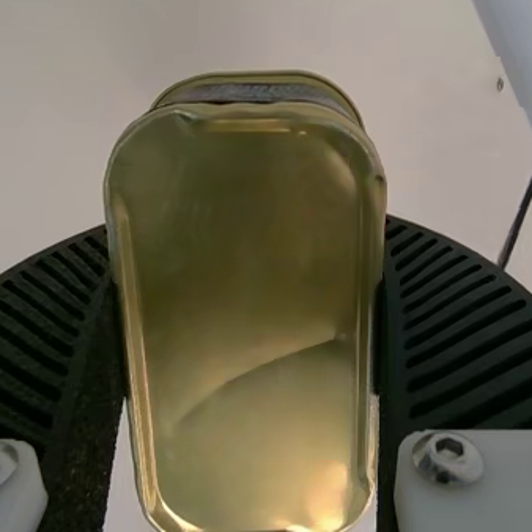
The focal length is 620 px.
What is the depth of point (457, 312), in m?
0.101
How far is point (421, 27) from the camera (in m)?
0.534
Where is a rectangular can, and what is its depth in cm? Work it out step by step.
Pixel: (244, 192)
Endpoints: (121, 310), (372, 310)
Size in the image = 372 - 121 = 251 px
True size ~ 4.5 cm
Depth = focal length * true size / size in the image = 620 * 4.5 / 251 = 11.1 cm
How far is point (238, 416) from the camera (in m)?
0.116
